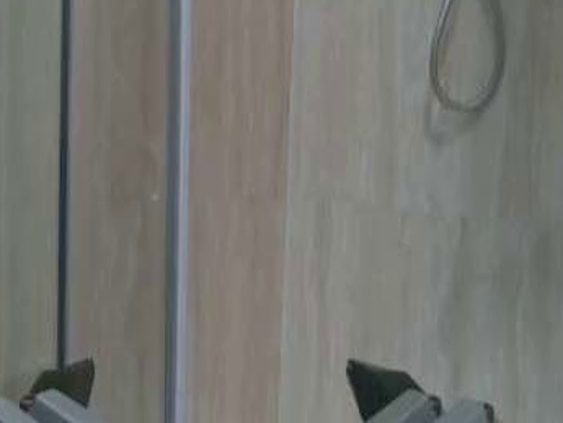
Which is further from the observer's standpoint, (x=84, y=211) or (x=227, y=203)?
(x=227, y=203)

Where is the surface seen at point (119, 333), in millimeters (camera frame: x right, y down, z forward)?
(-156, 89, 500)

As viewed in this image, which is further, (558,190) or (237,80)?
(237,80)

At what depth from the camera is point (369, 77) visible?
1.145 m

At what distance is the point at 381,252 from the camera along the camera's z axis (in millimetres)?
1125

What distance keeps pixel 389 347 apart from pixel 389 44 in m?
0.456

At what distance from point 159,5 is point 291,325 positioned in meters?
0.919

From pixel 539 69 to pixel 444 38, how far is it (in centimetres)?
16.6

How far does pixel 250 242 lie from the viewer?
1.165 meters

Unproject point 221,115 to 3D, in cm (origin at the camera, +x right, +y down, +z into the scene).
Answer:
(-12.6, -15.0, 109.4)

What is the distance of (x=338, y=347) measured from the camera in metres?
1.177

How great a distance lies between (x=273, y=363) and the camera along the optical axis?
1.266 metres

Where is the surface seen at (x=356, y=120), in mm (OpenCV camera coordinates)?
(154, -146, 1159)

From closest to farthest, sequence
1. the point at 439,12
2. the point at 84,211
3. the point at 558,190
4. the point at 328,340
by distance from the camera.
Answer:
the point at 84,211 → the point at 558,190 → the point at 439,12 → the point at 328,340

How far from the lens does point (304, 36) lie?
1232mm

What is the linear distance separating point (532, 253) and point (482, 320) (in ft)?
0.398

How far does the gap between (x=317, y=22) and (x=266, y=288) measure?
1.515ft

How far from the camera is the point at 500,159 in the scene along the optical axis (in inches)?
39.75

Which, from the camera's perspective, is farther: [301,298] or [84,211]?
[301,298]

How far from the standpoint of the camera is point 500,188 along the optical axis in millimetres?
1009

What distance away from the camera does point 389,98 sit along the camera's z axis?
3.673 feet

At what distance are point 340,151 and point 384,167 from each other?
0.102m

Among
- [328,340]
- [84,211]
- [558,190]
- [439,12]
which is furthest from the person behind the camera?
[328,340]
